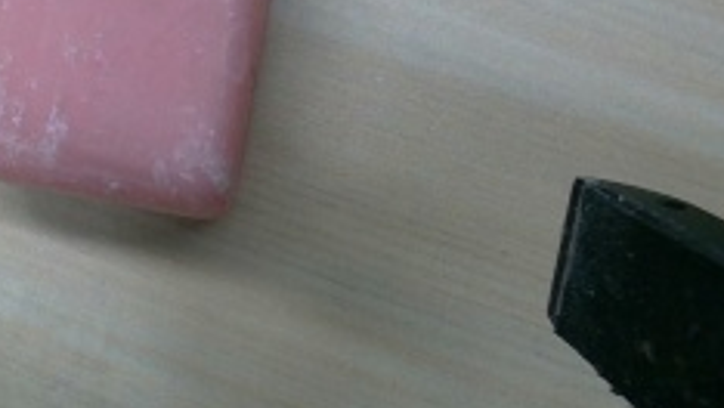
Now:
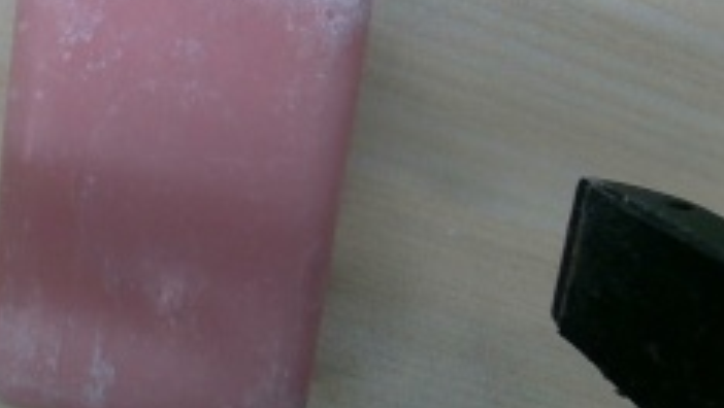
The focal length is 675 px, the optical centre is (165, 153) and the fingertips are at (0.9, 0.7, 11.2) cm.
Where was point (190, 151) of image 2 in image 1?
out of view
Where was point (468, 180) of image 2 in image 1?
[393, 34]
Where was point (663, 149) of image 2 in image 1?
[564, 10]
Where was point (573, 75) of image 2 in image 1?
out of view
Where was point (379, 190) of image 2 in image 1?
[311, 39]
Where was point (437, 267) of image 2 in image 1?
[367, 110]
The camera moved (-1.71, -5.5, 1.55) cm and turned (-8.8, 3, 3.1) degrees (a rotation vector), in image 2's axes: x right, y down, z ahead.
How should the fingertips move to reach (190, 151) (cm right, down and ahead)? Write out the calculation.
Match in image 1: out of view, so can't triangulate
Depth ~ 9.9 cm
Right of the camera = (x - centre x) * depth / focal length = (190 - 165) * 9.9 / 675 = 0.4 cm
Down from the camera = (y - centre y) * depth / focal length = (151 - 153) * 9.9 / 675 = 0.0 cm
From the fingertips = (right, down, depth) - fingertips = (0.4, 0.0, 9.9) - (0.9, 0.7, 11.2) = (-0.5, -0.7, -1.3) cm
Between the fingers? maybe
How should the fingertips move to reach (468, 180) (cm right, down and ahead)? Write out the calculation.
Match in image 1: (393, 34)
Lens distortion: small
With the camera's turn undone = (393, 34) rotated by (8.8, -3, -3.1) degrees = (353, -86)
Disparity in y = -86 - 180 = -266 px
Pixels from centre = -86 - 153 = -239 px
Depth = (focal length * move down - pixels from centre * move ahead) / disparity = (675 * (-5.5) - (-239) * 1.55) / (-266) = (-3712.5 - (-370.45)) / (-266) = -3342.05 / (-266) = 12.6 cm
Right of the camera = (x - centre x) * depth / focal length = (468 - 165) * 12.6 / 675 = 5.7 cm
Down from the camera = (y - centre y) * depth / focal length = (180 - 153) * 12.6 / 675 = 0.5 cm
From the fingertips = (right, down, depth) - fingertips = (5.7, 0.5, 12.6) - (0.9, 0.7, 11.2) = (4.8, -0.2, 1.4) cm
Between the fingers? maybe
